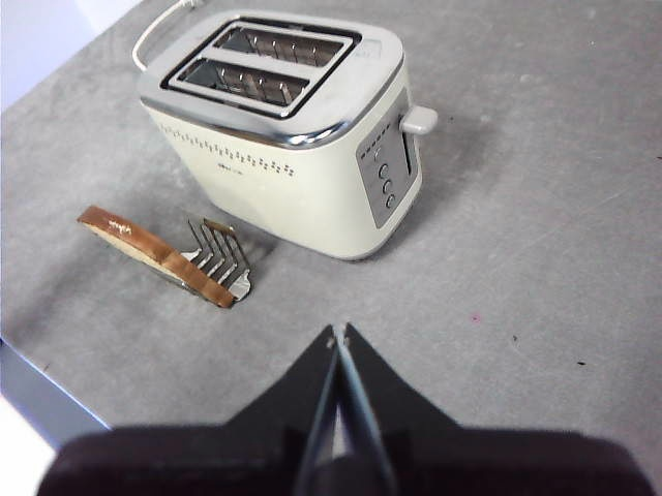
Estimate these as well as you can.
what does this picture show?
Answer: it shows a toaster and a slice of bread in a little metal rack on a grey surface, seen from above a gripper.
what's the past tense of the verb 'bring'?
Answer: brought
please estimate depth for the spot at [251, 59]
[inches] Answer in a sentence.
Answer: The spot at [251, 59] sits about 16.5 in away.
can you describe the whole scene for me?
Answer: a cream and silver appliance with two slots on top sits on a grey surface, with a pale cord at the back. near it is a slice of bread standing in a small metal wire rack. the dark tips of a gripper poke in from the bottom edge.
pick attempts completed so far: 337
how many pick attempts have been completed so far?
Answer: 337 pick attempts have been completed so far.
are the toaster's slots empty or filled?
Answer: they look empty
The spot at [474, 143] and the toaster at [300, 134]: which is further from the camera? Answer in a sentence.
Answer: That would be the spot at [474, 143].
